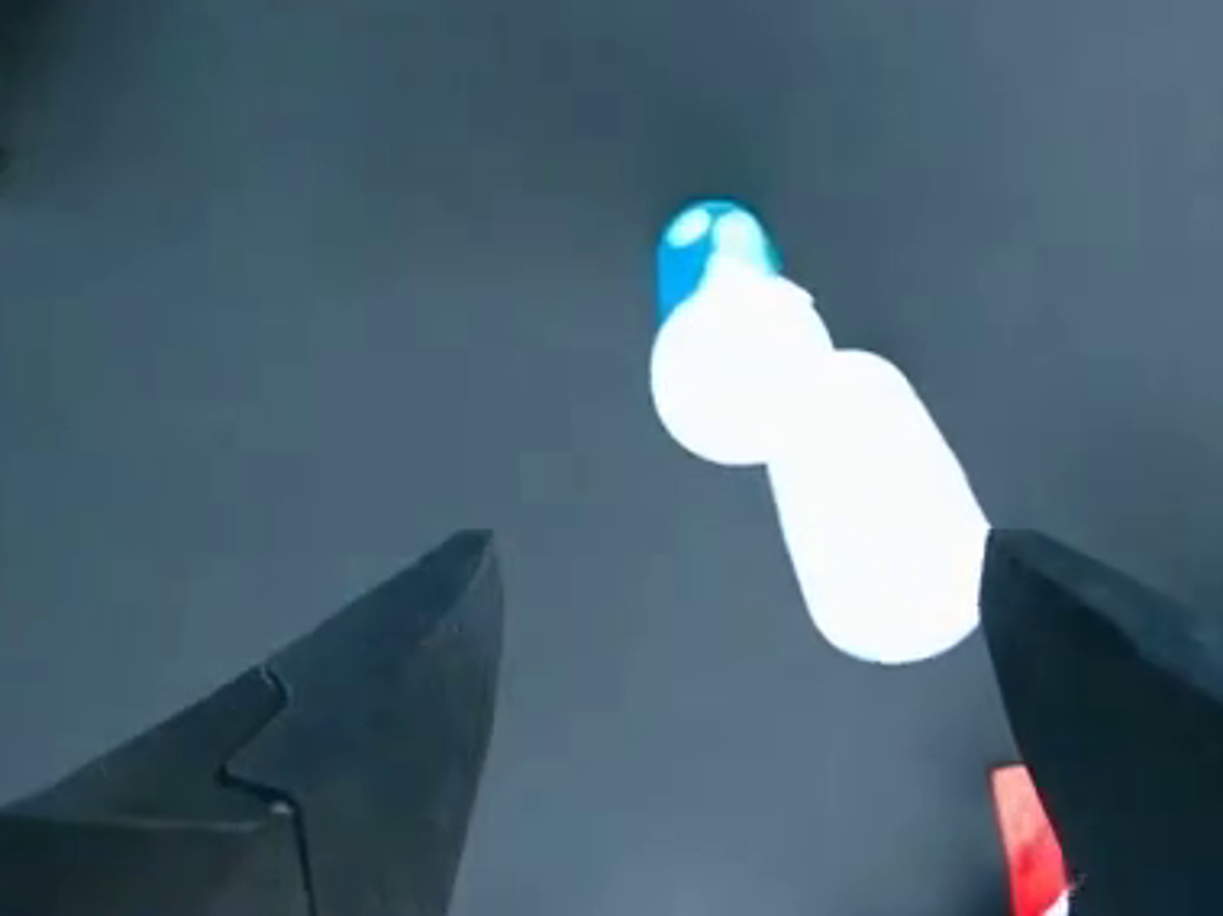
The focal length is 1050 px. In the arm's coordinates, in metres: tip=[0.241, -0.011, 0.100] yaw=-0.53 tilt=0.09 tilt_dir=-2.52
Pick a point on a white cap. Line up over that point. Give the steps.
White cap: at (717, 285)
Spot straight below the gripper: (746, 348)
Offset right in the image ≈ -0.005 m
Offset up in the image ≈ 0.006 m
Image right, in the arm's axes = (cos(yaw), sin(yaw)) = (cos(-0.53), sin(-0.53)) = (0.863, -0.506)
Image up, in the arm's axes = (-sin(yaw), cos(yaw)) = (0.506, 0.863)
Move = offset right × image right + offset up × image up = -0.005 × (0.863, -0.506) + 0.006 × (0.506, 0.863) = (-0.001, 0.008) m
Goal = tip + move = (0.241, -0.011) + (-0.001, 0.008) = (0.240, -0.003) m
Length of the move = √((-0.001)² + 0.008²) = 0.008 m
Lined up before moving (within 0.02 m)? 0.008 < 0.02, so yes
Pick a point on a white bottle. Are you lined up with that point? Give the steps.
White bottle: at (885, 530)
Spot straight below the gripper: (746, 348)
Offset right in the image ≈ 0.022 m
Offset up in the image ≈ -0.021 m
Image right, in the arm's axes = (cos(yaw), sin(yaw)) = (cos(-0.53), sin(-0.53)) = (0.863, -0.506)
Image up, in the arm's axes = (-sin(yaw), cos(yaw)) = (0.506, 0.863)
Move = offset right × image right + offset up × image up = 0.022 × (0.863, -0.506) + (-0.021) × (0.506, 0.863) = (0.008, -0.029) m
Goal = tip + move = (0.241, -0.011) + (0.008, -0.029) = (0.249, -0.040) m
Length of the move = √(0.008² + (-0.029)²) = 0.030 m
Lined up (within 0.02 m)? 0.030 ≥ 0.02, so no
